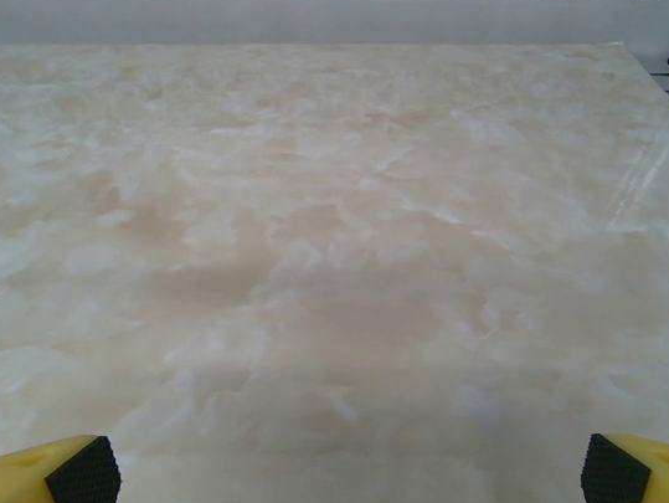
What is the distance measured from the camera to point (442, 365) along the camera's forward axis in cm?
19.8

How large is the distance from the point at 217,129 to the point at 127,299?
0.142 meters

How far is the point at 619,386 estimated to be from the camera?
190 mm

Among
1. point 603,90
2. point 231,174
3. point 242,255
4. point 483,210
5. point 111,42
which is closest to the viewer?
point 242,255

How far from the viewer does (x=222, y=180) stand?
28.4 centimetres

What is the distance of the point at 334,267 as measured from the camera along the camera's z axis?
23.7cm

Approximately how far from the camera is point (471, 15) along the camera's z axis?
1.363 ft

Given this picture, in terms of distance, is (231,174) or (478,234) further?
(231,174)

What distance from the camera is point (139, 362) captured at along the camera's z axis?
0.200 meters

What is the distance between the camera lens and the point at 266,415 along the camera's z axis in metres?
0.183

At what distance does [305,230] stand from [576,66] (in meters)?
0.282

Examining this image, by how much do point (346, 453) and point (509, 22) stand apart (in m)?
0.391

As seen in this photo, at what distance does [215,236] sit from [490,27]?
317 mm

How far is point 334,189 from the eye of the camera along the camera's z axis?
0.914 ft

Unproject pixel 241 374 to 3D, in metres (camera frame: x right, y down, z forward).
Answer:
(-0.037, 0.050, 0.196)

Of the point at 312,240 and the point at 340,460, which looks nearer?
the point at 340,460

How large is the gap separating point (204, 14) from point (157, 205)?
22.9 cm

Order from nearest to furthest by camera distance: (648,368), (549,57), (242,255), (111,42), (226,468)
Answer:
(226,468) < (648,368) < (242,255) < (549,57) < (111,42)

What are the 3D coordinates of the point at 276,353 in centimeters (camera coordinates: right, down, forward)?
(-2.4, 4.3, 20.3)

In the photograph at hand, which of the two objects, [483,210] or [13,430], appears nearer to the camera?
[13,430]

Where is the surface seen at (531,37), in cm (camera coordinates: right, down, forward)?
(17.2, -18.6, 42.6)

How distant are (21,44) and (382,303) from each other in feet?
1.286

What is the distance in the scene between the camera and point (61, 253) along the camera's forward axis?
24.4 cm
